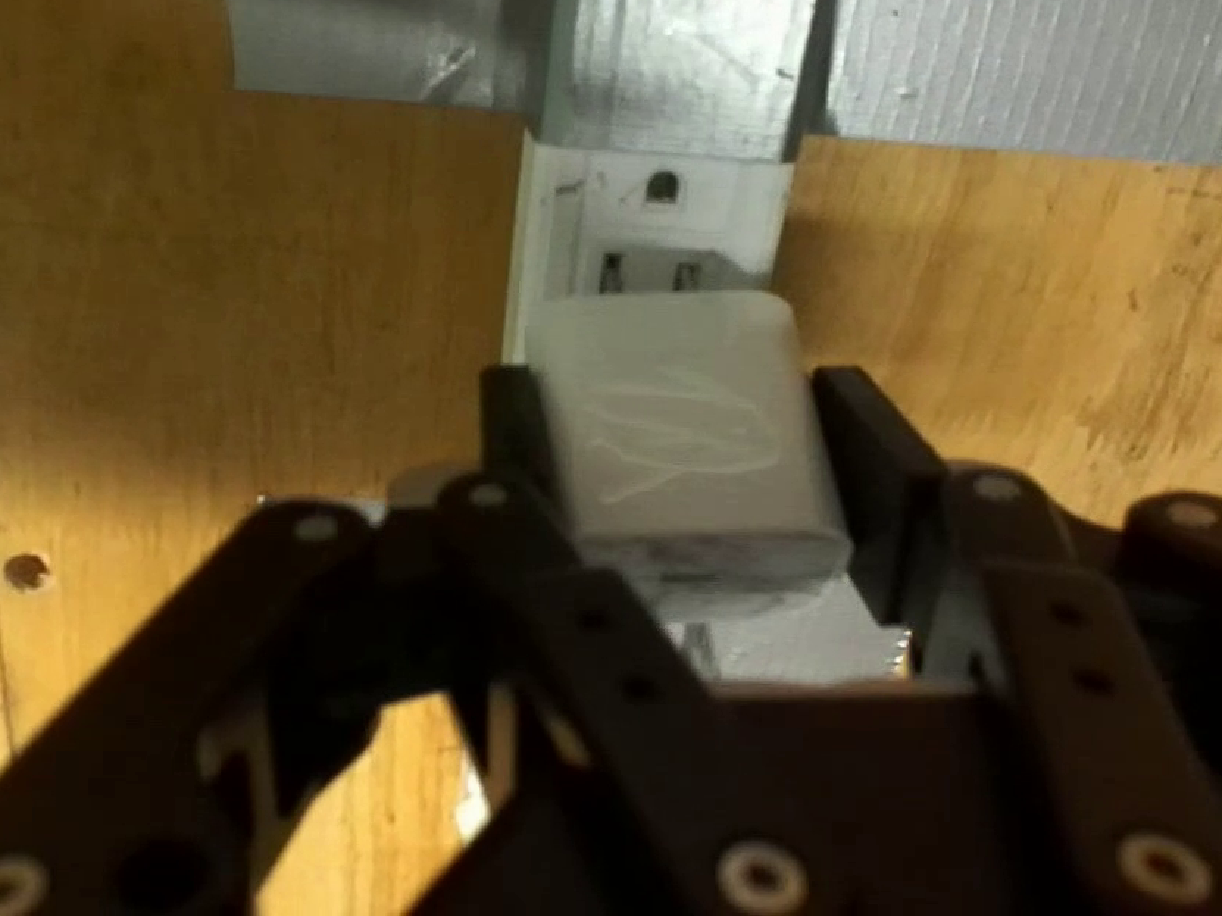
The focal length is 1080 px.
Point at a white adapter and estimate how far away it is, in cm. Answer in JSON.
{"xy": [665, 406], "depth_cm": 15.9}
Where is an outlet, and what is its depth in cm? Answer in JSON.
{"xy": [658, 227], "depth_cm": 18.0}
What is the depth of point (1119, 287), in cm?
21.9
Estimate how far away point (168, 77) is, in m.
0.192
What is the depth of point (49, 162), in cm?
19.8
